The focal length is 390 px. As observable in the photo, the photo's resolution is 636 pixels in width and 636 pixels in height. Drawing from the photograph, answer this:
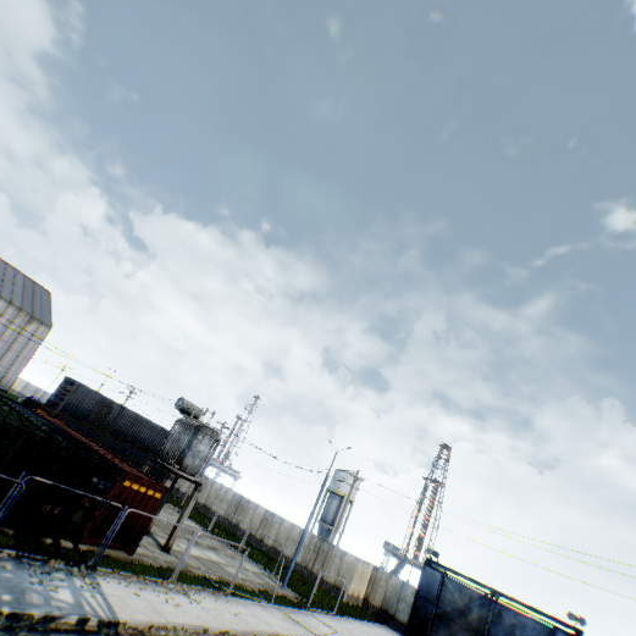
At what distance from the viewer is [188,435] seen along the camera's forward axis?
68.2 feet

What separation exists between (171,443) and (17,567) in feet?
35.7

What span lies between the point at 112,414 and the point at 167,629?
26543 millimetres

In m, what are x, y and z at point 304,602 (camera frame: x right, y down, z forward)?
(-1.00, 18.79, 24.94)

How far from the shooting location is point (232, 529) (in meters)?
40.1

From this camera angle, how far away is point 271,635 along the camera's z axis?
1561 cm

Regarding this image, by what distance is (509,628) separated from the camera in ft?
95.0

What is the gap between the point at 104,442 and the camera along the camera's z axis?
31.1 m

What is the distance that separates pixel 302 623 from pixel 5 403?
18.8 metres

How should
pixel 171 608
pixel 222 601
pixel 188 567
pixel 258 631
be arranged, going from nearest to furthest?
pixel 171 608 → pixel 258 631 → pixel 222 601 → pixel 188 567

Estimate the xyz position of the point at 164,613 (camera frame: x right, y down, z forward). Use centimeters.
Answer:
(-510, 976, 1220)

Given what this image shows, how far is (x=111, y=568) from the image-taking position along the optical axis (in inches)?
546

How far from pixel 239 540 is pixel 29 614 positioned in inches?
1221

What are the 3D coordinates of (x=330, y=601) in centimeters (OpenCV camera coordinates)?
(78, 2142, 2868)

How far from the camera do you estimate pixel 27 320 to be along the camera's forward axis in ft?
161

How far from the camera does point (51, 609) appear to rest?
9.09 meters

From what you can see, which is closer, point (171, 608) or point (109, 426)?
point (171, 608)

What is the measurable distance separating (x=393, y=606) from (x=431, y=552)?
5439mm

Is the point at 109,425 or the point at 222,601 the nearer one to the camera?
the point at 222,601

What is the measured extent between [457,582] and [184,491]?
102 feet

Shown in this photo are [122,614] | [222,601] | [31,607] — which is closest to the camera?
[31,607]

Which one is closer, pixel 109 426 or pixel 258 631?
pixel 258 631

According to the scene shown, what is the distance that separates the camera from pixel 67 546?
45.2ft
